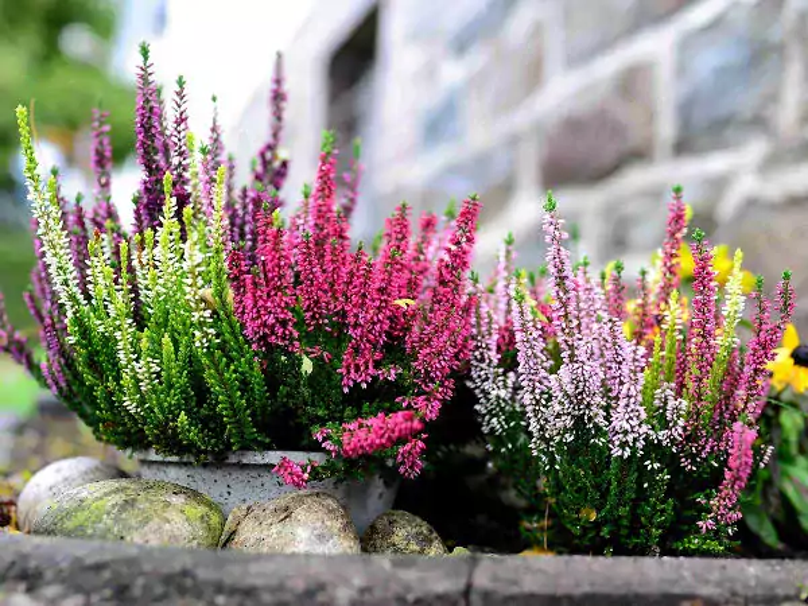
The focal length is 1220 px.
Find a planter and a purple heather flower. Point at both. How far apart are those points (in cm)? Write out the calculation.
Planter: at (265, 484), depth ≈ 100.4 cm
Purple heather flower: at (148, 146), depth ≈ 103.5 cm
Difference across the image ≈ 30.1 cm
Depth difference = 103.5 - 100.4 = 3.1 cm
Straight-line distance = sqrt(difference across the image^2 + depth difference^2) = sqrt(30.1^2 + 3.1^2) = 30.3 cm
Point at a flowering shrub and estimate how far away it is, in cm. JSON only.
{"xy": [626, 397], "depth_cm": 96.3}
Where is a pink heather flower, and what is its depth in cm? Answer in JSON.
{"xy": [443, 318], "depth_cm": 97.2}
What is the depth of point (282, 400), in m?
0.994
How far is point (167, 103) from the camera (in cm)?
104.5
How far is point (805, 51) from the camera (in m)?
1.315
